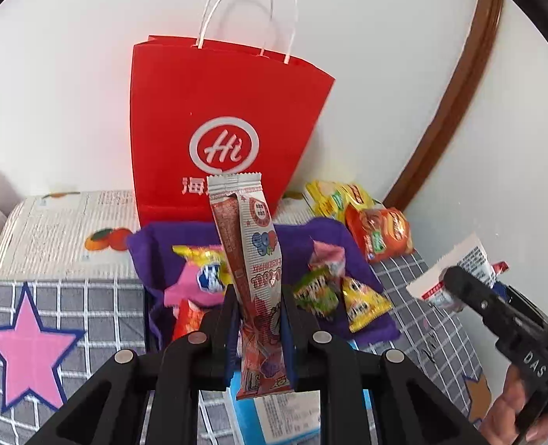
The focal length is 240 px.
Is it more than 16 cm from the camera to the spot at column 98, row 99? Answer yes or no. Yes.
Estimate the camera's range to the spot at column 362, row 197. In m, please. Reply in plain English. The spot at column 362, row 197 has a depth from the camera of 0.516 m.
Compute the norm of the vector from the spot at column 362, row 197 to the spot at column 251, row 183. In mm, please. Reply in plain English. distance from the spot at column 362, row 197 to the spot at column 251, row 183 is roughly 471 mm
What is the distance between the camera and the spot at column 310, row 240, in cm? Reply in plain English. Seen from the camera, the spot at column 310, row 240 lies at a depth of 40.2 cm.
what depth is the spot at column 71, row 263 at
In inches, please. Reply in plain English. From where the picture was taken, the spot at column 71, row 263 is about 9.7 in away.
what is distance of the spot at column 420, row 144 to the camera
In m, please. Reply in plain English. Looking through the camera, the spot at column 420, row 144 is about 0.574 m away.
